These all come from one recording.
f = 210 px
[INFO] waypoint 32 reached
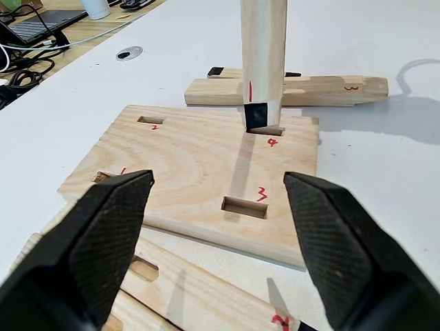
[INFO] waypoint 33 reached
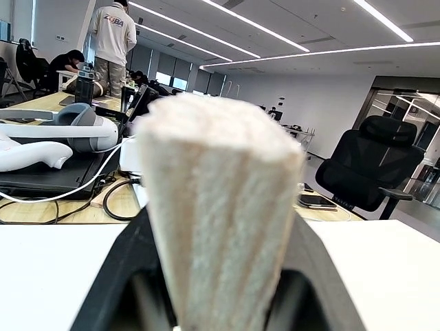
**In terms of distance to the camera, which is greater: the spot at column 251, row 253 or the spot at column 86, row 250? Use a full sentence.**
Seen from the camera, of the spot at column 251, row 253 and the spot at column 86, row 250 the further one is the spot at column 86, row 250.

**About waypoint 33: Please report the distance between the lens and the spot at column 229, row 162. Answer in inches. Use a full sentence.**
The distance from the camera to the spot at column 229, row 162 is 1.8 inches.

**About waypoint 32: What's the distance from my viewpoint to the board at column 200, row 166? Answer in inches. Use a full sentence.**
The scene depth at the board at column 200, row 166 is 7.6 inches.

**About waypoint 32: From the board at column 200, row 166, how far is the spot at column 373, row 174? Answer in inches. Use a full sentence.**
From the board at column 200, row 166 to the spot at column 373, row 174 it is 6.3 inches.

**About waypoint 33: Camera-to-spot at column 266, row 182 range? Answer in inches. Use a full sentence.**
Looking through the camera, the spot at column 266, row 182 is about 1.8 inches away.

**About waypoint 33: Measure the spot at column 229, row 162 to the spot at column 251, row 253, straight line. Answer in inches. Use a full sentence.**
A straight line from the spot at column 229, row 162 to the spot at column 251, row 253 would be 1.0 inches long.

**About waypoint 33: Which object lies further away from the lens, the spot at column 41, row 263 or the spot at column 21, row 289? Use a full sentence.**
When the spot at column 41, row 263 and the spot at column 21, row 289 are compared by camera distance, the farther is the spot at column 41, row 263.

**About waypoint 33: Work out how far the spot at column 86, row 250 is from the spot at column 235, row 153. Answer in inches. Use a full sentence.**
A string stretched from the spot at column 86, row 250 to the spot at column 235, row 153 would measure 12.5 inches.

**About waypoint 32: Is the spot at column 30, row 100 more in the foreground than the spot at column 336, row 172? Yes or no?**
No

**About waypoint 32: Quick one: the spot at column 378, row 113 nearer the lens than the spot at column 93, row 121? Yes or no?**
Yes

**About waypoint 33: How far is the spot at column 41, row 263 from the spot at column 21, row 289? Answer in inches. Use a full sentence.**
A string stretched from the spot at column 41, row 263 to the spot at column 21, row 289 would measure 1.4 inches.

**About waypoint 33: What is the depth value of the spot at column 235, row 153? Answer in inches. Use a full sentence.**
In camera coordinates, the spot at column 235, row 153 has a depth of 1.8 inches.

